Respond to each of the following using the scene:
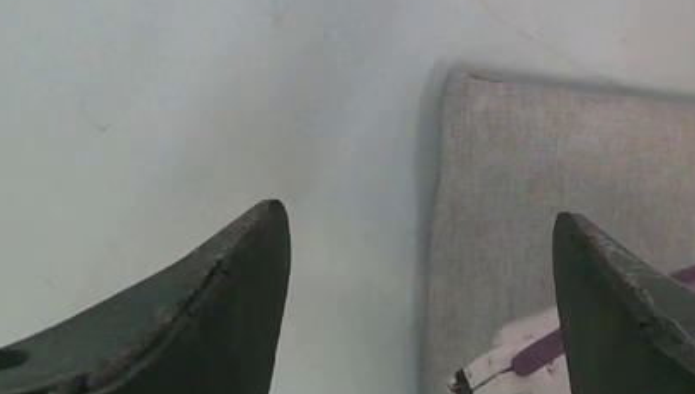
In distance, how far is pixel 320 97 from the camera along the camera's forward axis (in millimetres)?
353

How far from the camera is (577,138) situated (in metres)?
0.39

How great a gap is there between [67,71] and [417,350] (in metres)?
0.20

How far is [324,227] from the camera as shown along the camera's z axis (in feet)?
1.17

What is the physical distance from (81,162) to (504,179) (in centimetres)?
20.2

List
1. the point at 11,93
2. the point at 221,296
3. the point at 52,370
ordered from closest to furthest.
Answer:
the point at 52,370 < the point at 221,296 < the point at 11,93

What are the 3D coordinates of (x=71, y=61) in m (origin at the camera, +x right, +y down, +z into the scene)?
(-0.116, -0.058, 0.322)

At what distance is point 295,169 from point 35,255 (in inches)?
4.49

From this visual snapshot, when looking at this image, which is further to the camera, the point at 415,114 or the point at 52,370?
the point at 415,114

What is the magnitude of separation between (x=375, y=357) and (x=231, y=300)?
0.26m

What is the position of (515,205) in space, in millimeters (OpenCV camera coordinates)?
(89, 4, 383)

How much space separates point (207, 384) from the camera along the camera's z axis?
10.2 cm

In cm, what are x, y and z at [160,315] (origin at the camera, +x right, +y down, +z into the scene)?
(-2.2, 1.4, 9.4)

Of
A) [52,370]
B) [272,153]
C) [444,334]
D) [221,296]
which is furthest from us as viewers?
[444,334]

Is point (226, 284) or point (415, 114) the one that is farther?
point (415, 114)

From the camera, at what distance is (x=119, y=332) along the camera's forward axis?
0.09 m

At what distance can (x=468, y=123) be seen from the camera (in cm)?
37.5

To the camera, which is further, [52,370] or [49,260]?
[49,260]

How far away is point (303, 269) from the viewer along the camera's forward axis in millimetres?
353

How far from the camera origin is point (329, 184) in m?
0.35

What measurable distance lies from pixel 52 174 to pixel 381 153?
0.14 m

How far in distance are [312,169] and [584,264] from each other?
0.24m

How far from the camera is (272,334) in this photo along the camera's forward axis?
0.471 feet
